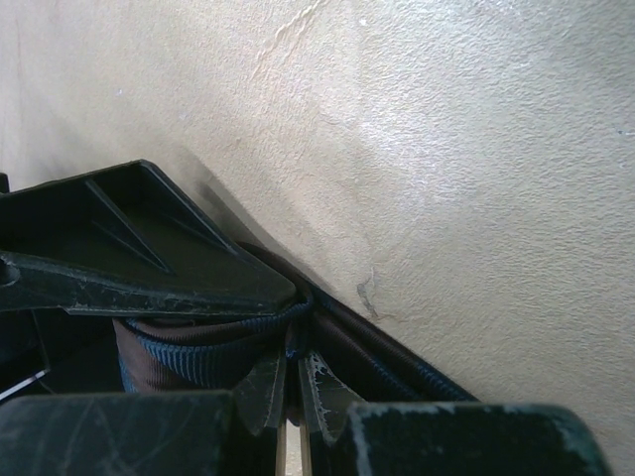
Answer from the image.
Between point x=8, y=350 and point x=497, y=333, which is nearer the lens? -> point x=497, y=333
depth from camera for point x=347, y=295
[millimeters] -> 137 millimeters
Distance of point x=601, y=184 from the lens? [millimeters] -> 85 millimeters
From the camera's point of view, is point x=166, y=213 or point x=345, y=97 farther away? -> point x=166, y=213
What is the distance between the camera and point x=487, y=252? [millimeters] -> 103 millimeters
